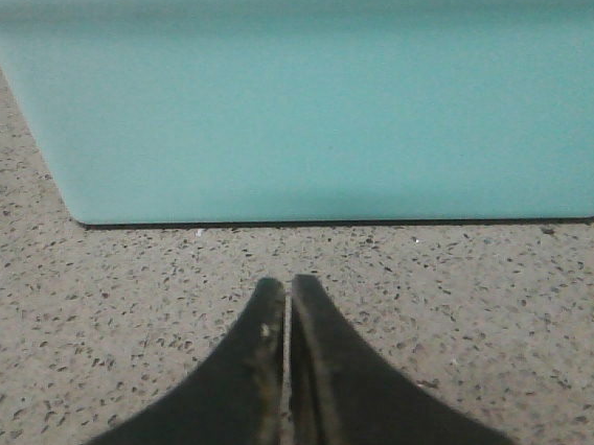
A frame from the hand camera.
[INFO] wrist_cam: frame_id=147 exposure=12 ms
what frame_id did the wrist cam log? The wrist cam logged frame_id 147.
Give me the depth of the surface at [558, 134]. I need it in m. 0.18
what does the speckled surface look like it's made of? Stone, probably granite.
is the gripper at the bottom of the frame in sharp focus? No, it's blurry.
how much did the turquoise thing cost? Can't tell from a photo.
